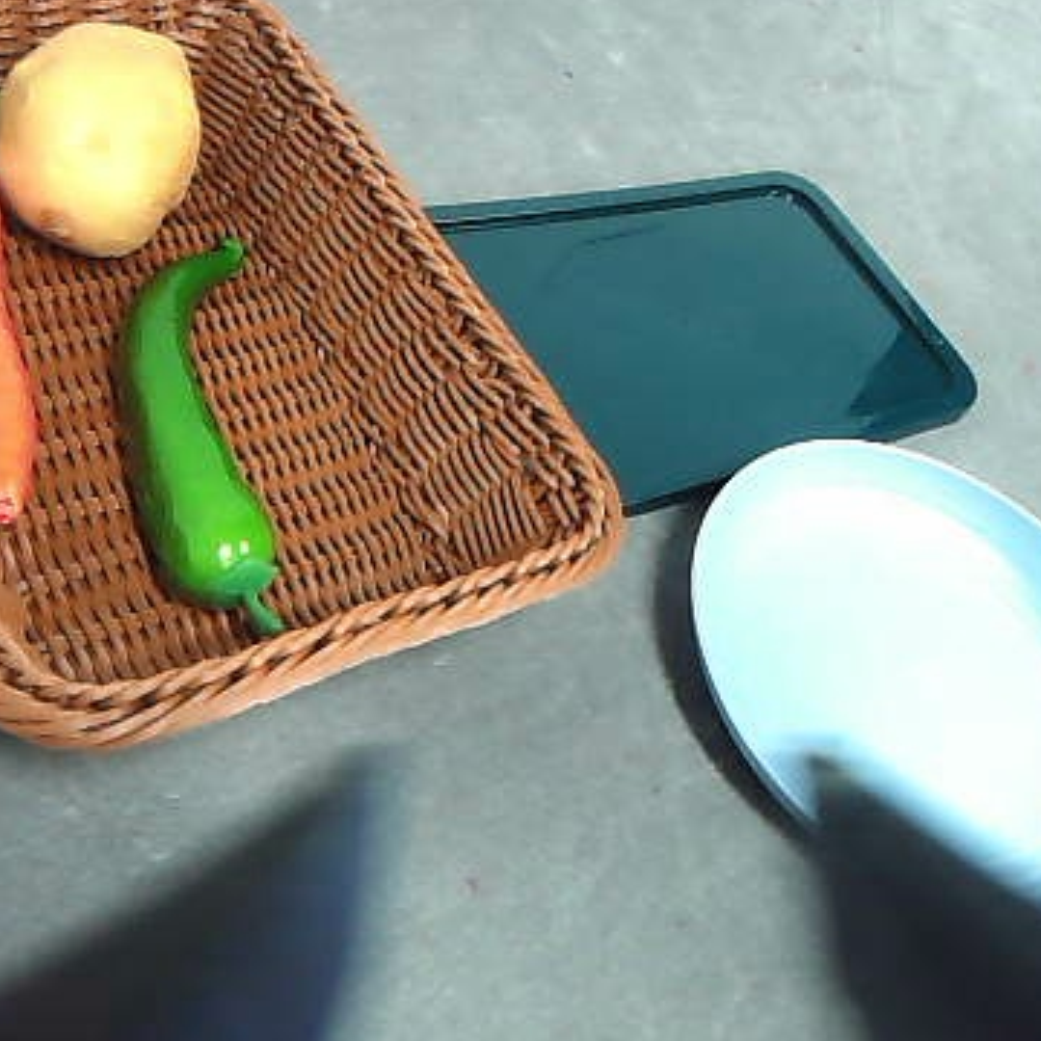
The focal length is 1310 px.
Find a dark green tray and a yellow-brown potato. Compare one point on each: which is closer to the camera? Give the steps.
Dark green tray: at (701, 328), depth ≈ 57.3 cm
Yellow-brown potato: at (96, 137), depth ≈ 42.5 cm
Comparison: 42.5 < 57.3
Answer: yellow-brown potato
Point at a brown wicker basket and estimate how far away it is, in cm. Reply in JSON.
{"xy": [487, 386], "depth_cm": 43.0}
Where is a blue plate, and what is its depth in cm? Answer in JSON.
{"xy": [932, 660], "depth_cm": 50.2}
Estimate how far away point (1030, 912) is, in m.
0.094
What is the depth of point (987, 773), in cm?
47.8
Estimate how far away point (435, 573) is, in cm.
42.8
